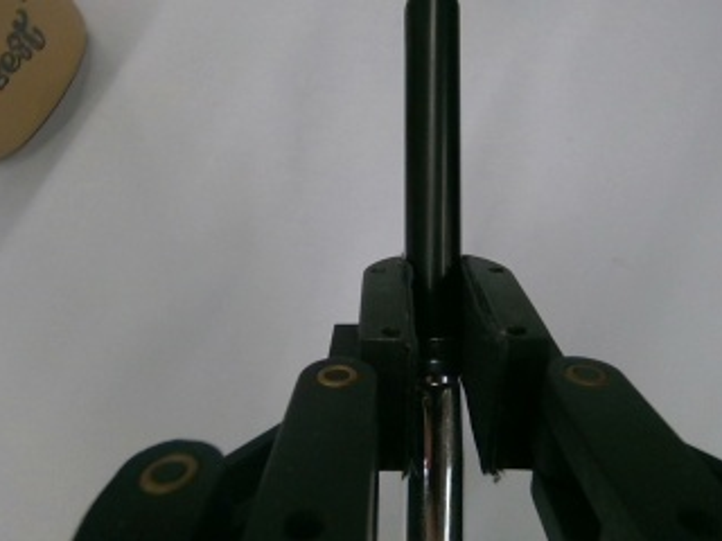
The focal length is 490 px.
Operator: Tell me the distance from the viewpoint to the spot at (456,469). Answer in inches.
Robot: around 3.5 in
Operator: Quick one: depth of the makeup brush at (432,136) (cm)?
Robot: around 8.6 cm
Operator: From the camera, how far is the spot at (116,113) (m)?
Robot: around 0.203 m
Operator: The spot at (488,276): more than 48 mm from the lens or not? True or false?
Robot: true
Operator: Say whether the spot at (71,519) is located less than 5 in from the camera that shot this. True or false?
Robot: false
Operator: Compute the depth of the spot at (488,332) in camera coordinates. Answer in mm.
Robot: around 76 mm
